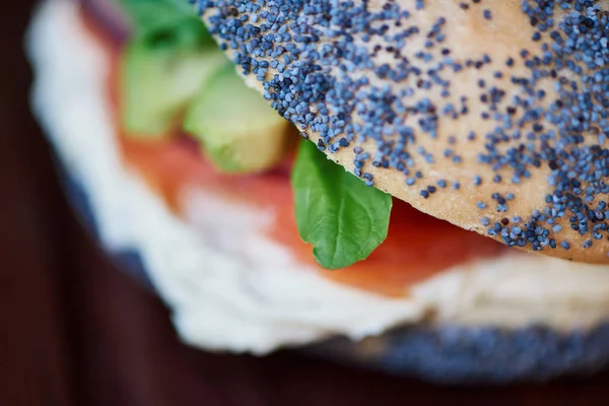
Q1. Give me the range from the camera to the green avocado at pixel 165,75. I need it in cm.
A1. ~19.8 cm

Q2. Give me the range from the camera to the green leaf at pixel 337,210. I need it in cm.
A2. ~16.5 cm

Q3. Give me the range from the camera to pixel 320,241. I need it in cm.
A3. ~16.4 cm

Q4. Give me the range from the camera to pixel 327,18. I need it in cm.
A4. ~15.6 cm

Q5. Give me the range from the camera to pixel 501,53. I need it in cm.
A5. ~15.3 cm

